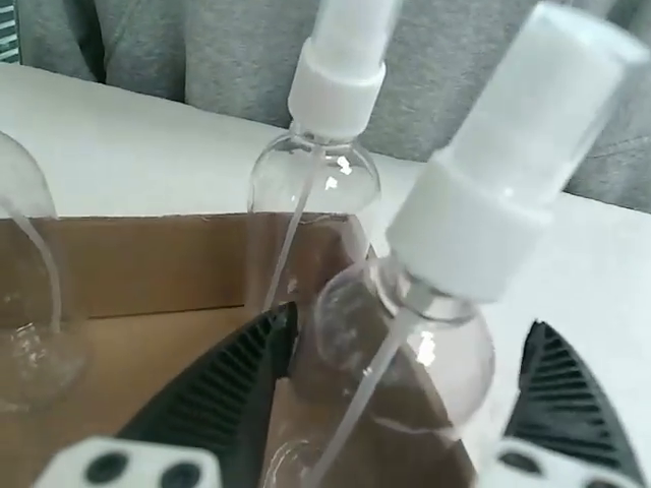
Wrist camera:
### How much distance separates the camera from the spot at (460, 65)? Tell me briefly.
The spot at (460, 65) sits about 290 millimeters away.

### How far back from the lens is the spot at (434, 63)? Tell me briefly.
Roughly 291 millimeters from the viewpoint.

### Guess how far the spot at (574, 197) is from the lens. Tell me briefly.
About 327 millimeters from the camera.

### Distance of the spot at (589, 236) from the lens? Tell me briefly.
I'd say 295 millimeters.

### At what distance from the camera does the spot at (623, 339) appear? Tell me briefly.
Maybe 234 millimeters.

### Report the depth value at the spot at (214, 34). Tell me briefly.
324 millimeters from the camera.

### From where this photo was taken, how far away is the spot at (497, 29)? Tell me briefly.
273 millimeters from the camera.

